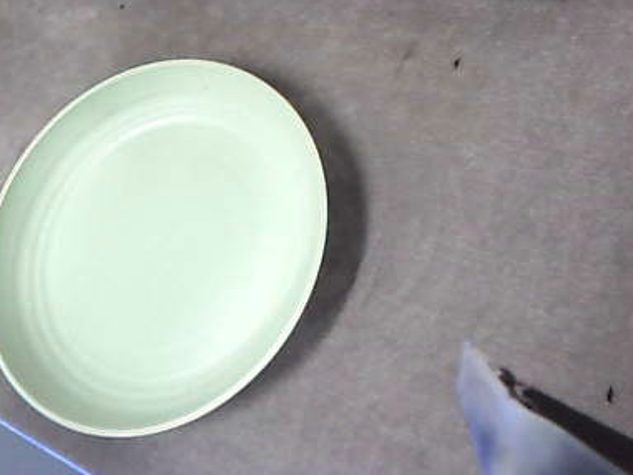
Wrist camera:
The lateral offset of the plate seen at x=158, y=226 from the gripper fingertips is 0.03 metres left.
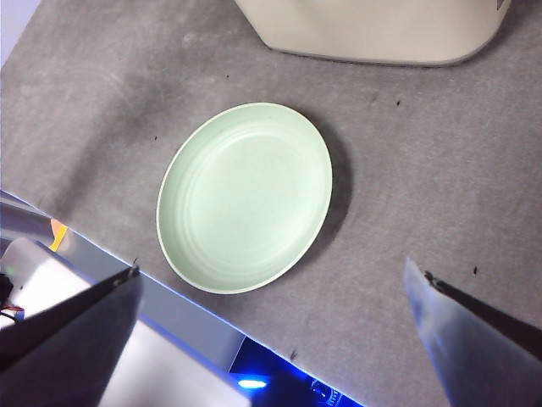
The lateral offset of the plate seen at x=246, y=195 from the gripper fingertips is 0.03 metres left.
